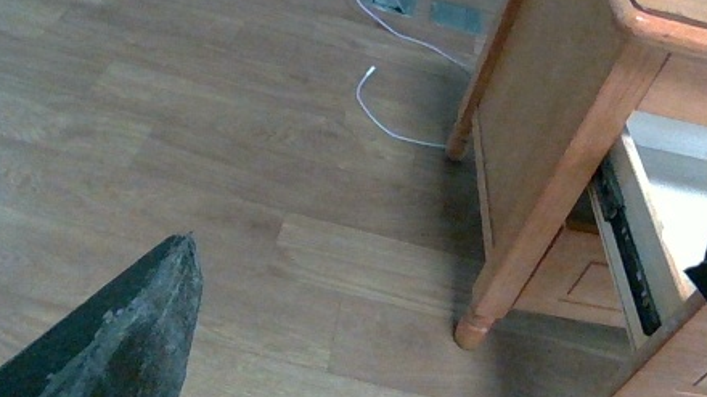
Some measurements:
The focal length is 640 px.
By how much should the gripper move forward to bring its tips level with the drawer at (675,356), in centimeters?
23.2 cm

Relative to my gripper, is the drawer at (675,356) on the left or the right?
Right

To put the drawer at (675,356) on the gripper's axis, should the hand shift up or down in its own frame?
Down

